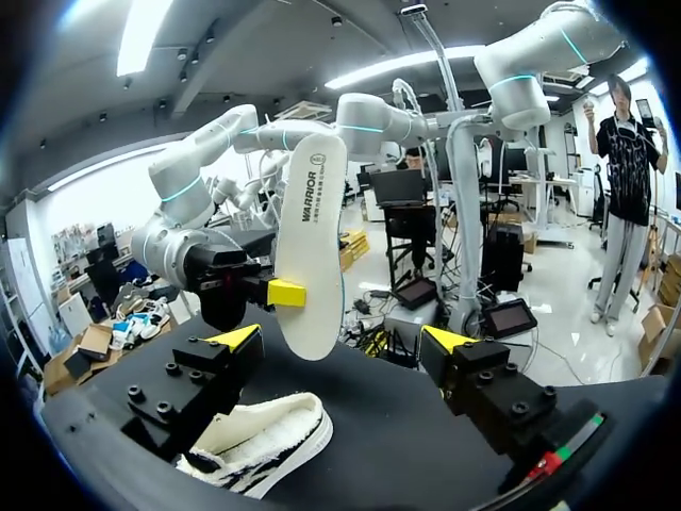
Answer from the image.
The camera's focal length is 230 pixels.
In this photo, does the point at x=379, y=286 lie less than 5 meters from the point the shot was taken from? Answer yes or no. Yes.
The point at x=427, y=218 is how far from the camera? In camera coordinates, the point at x=427, y=218 has a depth of 1.71 meters.
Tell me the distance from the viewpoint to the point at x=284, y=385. The point at x=284, y=385 is at a depth of 0.31 meters.
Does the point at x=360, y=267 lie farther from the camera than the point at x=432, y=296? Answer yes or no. Yes.
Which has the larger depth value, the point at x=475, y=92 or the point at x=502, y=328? Ranking the point at x=475, y=92 and the point at x=502, y=328 by depth, the farther comes out as the point at x=475, y=92.
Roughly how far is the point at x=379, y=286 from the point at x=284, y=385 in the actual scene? The vector from the point at x=379, y=286 to the point at x=284, y=385 has a length of 1.81 meters.
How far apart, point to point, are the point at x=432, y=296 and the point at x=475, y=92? From the point at x=432, y=296 to the point at x=475, y=92 it is 4.88 meters.
